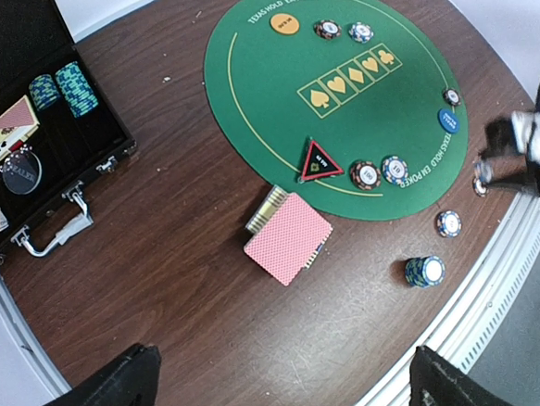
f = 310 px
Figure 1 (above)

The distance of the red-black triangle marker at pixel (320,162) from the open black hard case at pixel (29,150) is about 405 millimetres.
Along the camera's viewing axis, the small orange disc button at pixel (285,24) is 473 millimetres out.
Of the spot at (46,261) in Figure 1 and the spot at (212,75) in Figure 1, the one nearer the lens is the spot at (46,261) in Figure 1.
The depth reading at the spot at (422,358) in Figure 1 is 83 millimetres.
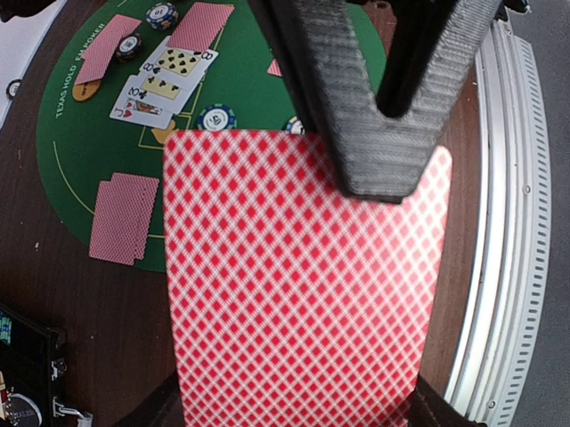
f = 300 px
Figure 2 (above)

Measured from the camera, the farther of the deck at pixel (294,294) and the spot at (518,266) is the spot at (518,266).
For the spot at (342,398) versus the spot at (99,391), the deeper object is the spot at (99,391).
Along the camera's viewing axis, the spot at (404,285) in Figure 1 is 405 millimetres out.
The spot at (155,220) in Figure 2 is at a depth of 292 millimetres.
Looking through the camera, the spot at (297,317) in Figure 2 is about 68 millimetres away.
